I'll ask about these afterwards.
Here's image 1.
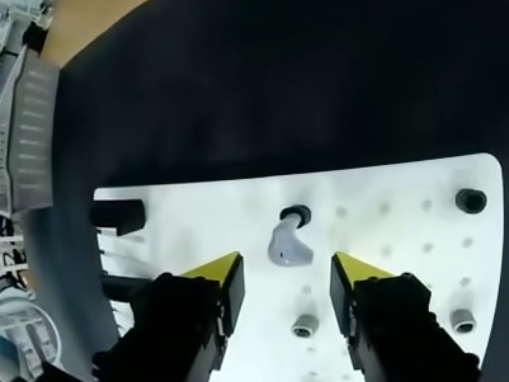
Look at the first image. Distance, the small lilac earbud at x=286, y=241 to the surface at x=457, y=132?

9.3 cm

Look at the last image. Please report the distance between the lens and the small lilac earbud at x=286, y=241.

10.0 cm

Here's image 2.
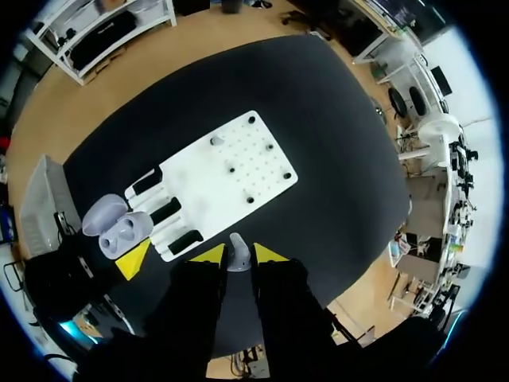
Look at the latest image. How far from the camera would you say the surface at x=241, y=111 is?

30.3 cm

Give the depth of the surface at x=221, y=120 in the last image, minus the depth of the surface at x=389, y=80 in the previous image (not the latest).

18.7 cm

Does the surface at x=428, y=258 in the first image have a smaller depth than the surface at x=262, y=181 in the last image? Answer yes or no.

Yes

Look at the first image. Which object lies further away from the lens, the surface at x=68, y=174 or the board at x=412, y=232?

The surface at x=68, y=174

